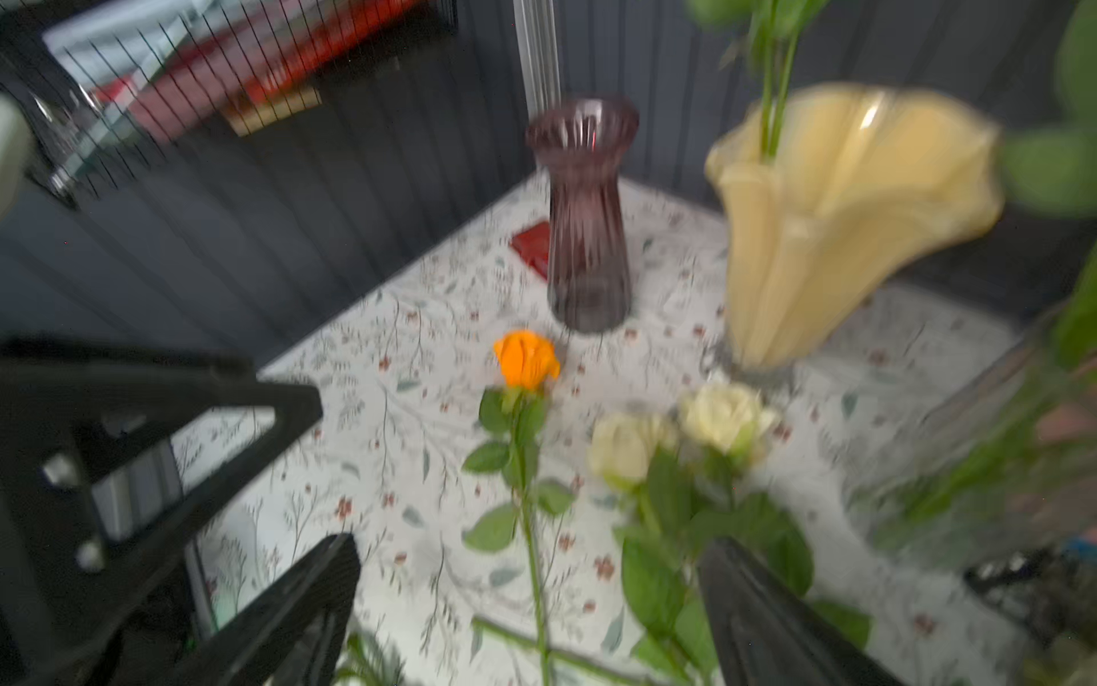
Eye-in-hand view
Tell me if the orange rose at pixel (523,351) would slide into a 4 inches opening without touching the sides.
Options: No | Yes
Yes
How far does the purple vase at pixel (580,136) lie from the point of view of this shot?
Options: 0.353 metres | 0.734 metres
0.353 metres
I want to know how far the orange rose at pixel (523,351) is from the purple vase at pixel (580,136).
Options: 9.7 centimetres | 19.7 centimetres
19.7 centimetres
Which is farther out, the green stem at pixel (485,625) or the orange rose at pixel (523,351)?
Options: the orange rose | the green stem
the orange rose
